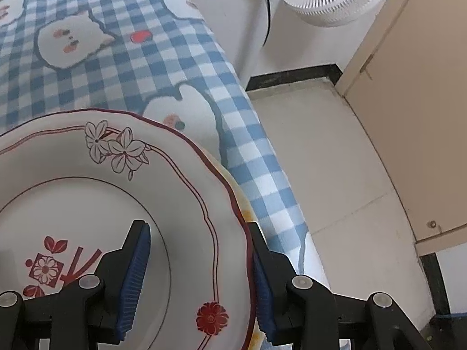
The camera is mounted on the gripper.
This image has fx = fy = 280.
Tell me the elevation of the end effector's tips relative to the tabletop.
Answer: around 5.6 cm
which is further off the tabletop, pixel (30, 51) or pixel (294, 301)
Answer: pixel (294, 301)
